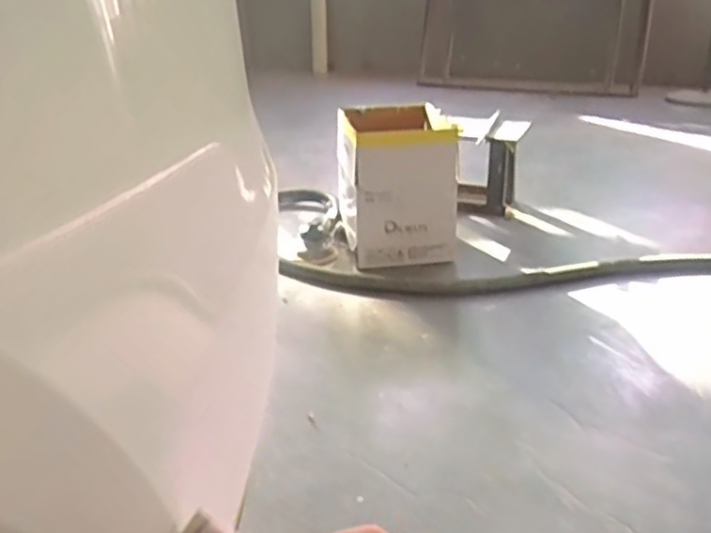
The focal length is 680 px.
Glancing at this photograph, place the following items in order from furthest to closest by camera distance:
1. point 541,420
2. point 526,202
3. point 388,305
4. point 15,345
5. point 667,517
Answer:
1. point 526,202
2. point 388,305
3. point 541,420
4. point 667,517
5. point 15,345

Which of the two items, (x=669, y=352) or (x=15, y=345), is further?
(x=669, y=352)

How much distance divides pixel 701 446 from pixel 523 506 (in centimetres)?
34.1

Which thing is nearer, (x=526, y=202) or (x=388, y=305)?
(x=388, y=305)

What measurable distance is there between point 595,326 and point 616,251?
54.9cm

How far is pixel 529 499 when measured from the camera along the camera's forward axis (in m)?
1.04

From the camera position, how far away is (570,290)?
1.61 m

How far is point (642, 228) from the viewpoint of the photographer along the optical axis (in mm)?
2038

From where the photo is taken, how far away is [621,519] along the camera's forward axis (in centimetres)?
101.3

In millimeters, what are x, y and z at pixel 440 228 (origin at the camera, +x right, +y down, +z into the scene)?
(224, -101, 1800)

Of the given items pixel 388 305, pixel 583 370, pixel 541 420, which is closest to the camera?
pixel 541 420

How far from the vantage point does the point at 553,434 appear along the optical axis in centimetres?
115.4

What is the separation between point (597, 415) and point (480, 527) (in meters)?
0.35

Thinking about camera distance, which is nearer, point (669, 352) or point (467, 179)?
point (669, 352)

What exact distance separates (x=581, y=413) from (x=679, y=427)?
0.544ft

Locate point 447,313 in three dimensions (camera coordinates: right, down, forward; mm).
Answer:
(208, 107, 1533)

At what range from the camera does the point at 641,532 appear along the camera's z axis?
3.227 ft

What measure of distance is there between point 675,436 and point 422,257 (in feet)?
2.73

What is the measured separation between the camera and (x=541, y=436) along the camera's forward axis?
3.747ft

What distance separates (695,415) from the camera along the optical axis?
3.977 ft

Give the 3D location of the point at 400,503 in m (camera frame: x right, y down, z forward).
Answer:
(0.066, 0.345, 0.993)

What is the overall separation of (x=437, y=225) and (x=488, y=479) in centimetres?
85.9

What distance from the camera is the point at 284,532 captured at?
953 millimetres
